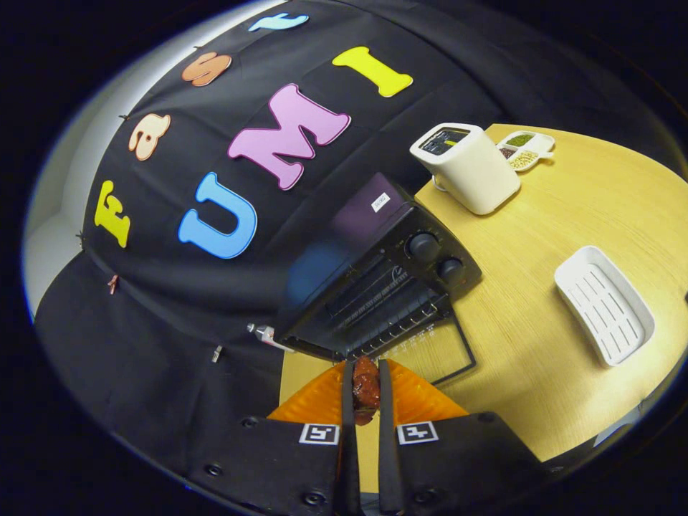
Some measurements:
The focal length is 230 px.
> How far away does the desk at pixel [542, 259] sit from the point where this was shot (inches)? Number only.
10.0
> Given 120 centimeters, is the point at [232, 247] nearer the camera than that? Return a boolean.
true
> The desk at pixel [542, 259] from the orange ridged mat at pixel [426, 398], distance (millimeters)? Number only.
313
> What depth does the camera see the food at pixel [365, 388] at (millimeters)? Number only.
103
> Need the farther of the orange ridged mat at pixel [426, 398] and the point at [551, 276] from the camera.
point at [551, 276]
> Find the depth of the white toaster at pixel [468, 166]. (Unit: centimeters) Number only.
31.6
